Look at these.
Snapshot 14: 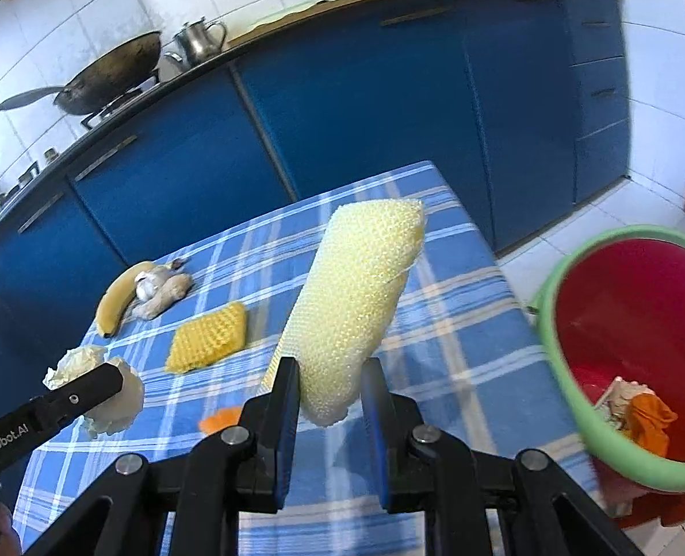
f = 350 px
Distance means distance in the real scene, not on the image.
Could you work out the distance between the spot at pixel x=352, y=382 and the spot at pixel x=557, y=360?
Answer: 164mm
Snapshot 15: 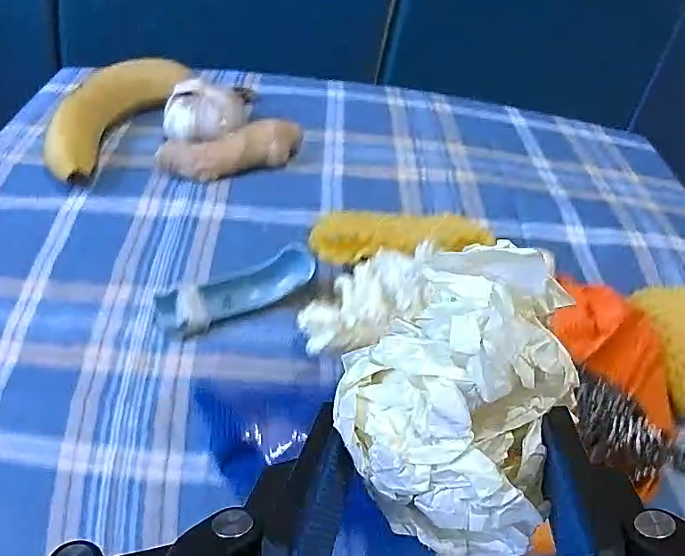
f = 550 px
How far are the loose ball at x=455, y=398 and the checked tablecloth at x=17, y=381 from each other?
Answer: 199mm
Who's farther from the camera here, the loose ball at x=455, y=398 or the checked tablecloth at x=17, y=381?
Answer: The checked tablecloth
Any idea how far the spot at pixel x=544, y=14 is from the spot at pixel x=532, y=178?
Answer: 396mm
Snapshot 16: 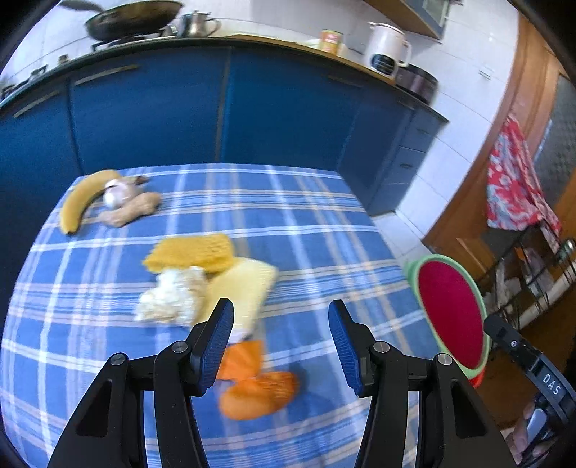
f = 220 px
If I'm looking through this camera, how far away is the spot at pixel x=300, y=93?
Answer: 514mm
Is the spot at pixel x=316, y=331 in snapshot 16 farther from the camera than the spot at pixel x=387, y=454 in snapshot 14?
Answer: Yes
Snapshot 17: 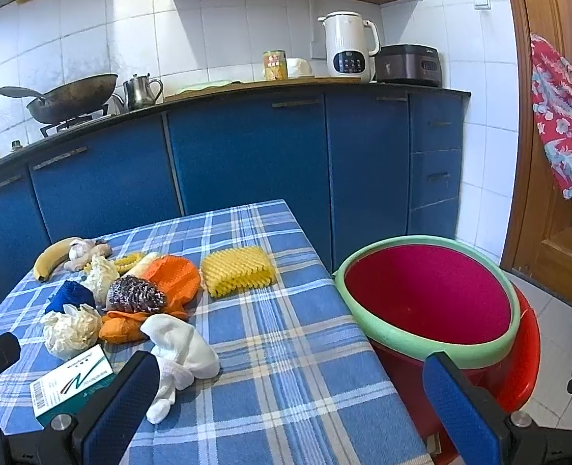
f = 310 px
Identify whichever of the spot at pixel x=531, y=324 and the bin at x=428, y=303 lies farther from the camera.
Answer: The bin at x=428, y=303
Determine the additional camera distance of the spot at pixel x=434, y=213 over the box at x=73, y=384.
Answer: 1106mm
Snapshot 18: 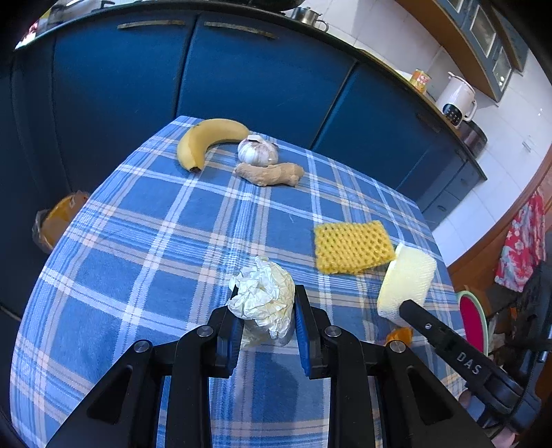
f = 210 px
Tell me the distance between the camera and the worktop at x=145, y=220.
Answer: 172mm
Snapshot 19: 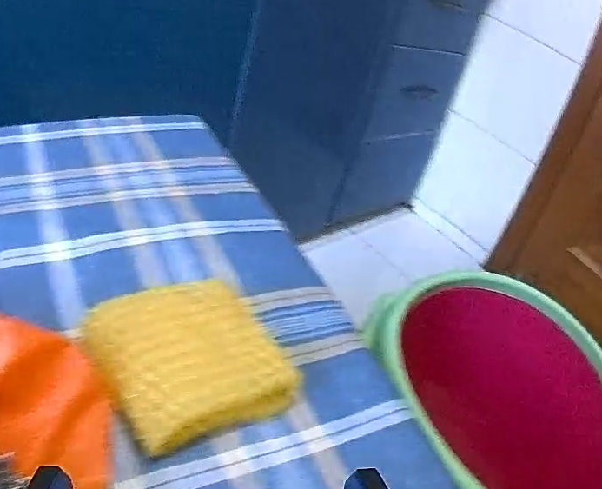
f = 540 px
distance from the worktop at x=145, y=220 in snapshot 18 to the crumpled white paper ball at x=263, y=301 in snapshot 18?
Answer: 144mm
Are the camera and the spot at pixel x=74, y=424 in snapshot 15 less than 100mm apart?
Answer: No
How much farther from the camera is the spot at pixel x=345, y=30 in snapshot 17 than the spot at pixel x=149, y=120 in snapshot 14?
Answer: 448mm
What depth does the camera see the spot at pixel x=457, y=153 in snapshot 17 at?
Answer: 1253mm
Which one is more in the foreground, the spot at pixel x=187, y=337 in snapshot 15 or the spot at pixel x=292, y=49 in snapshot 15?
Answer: The spot at pixel x=187, y=337 in snapshot 15
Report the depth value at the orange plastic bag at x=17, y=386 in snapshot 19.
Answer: 170mm
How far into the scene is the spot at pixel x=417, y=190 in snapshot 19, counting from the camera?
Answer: 1580mm
